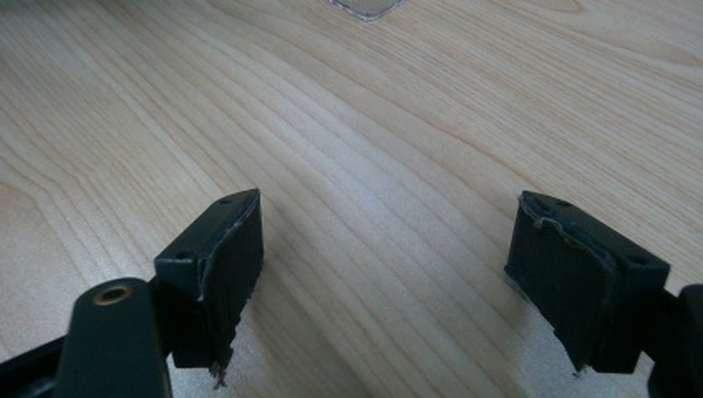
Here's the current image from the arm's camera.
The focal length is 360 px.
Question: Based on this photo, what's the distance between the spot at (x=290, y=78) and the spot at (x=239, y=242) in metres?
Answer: Approximately 0.087 m.

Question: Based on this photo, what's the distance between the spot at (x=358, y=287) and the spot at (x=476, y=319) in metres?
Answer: Approximately 0.033 m.

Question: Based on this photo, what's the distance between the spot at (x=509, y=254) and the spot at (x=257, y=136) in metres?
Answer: Approximately 0.089 m.

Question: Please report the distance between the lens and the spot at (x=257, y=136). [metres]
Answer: Approximately 0.126 m.

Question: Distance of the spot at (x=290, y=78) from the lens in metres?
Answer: Approximately 0.139 m.

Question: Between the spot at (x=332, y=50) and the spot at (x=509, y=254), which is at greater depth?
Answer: The spot at (x=332, y=50).

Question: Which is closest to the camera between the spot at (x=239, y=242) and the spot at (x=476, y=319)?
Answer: The spot at (x=239, y=242).

